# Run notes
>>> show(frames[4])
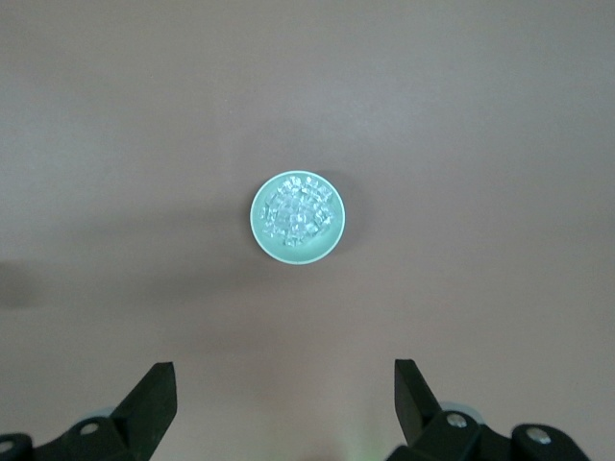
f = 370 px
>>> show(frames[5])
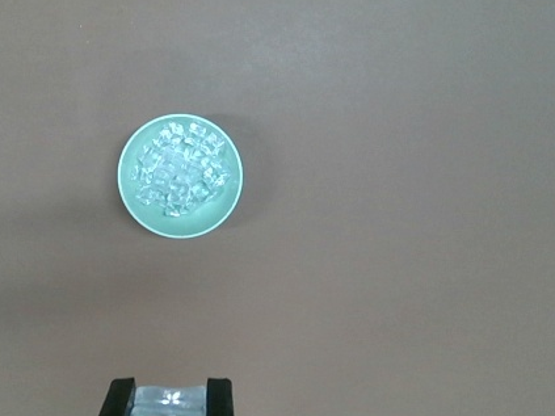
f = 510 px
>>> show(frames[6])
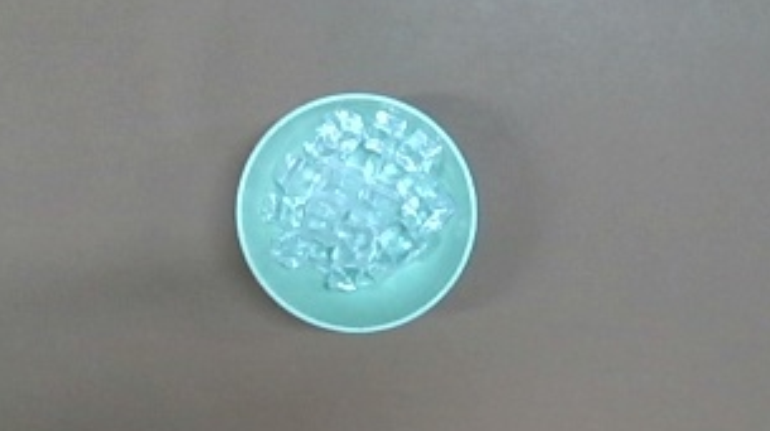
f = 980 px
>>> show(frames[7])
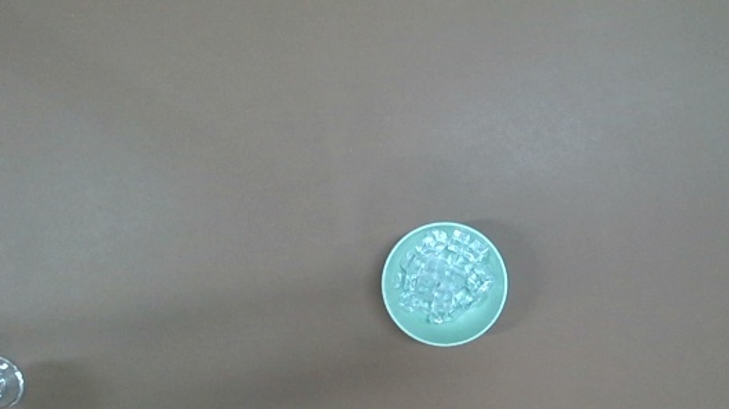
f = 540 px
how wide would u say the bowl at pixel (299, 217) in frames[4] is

13.7 centimetres

